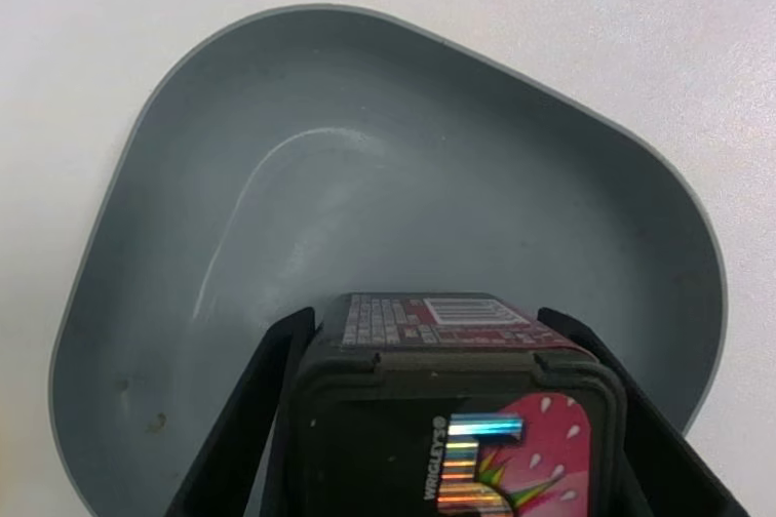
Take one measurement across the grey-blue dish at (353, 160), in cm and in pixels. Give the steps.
Real span ≈ 13.3 cm
Opposite edges: (66, 313), (674, 173)
Span in the image = sqrt((674 - 66)^2 + (313 - 173)^2) = 624 px
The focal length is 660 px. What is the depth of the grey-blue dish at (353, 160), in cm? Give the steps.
Depth = focal length * real span / span in the image = 660 * 13.3 / 624 = 14.1 cm
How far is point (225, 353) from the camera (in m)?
0.17
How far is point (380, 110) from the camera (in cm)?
15.1
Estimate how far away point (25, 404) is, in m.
0.18
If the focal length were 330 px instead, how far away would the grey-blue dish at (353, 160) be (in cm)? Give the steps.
Depth = focal length * real span / span in the image = 330 * 13.3 / 624 = 7.0 cm
